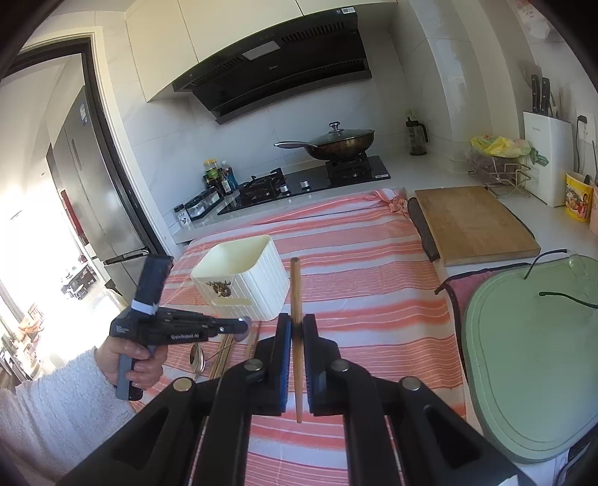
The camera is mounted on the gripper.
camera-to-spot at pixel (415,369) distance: 258 mm
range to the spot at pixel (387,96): 897 mm
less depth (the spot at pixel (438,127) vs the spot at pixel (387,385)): the spot at pixel (387,385)
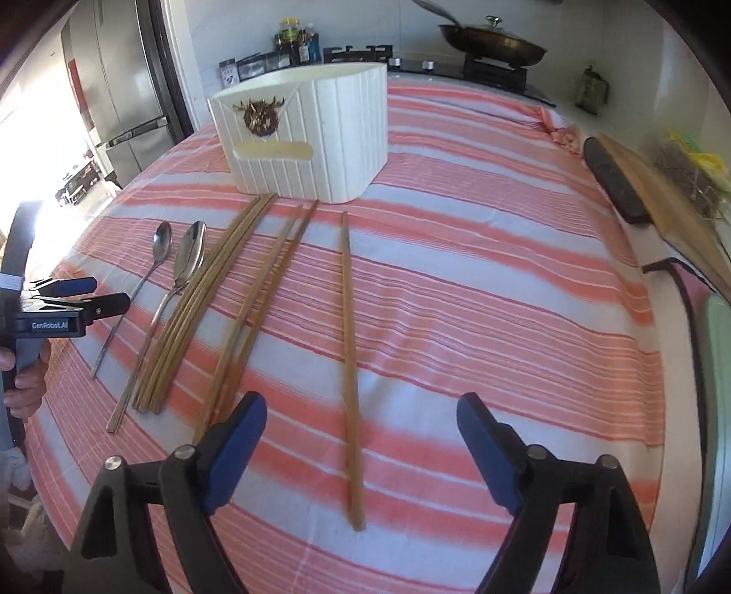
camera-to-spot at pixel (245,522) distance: 112 mm
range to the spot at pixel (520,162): 297 mm
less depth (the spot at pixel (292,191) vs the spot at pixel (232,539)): the spot at pixel (232,539)
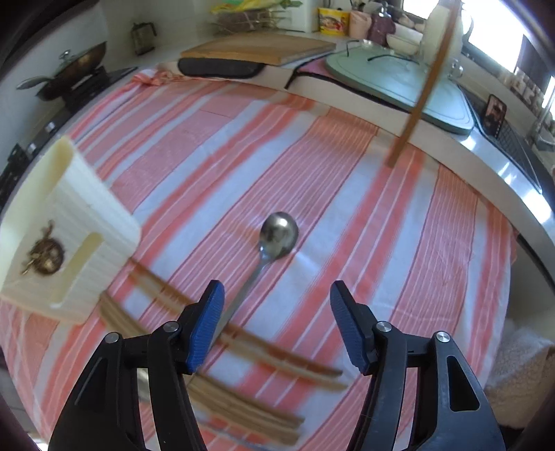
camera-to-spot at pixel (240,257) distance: 196 mm
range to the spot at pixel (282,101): 309 mm
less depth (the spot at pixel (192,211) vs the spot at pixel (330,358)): the spot at pixel (330,358)
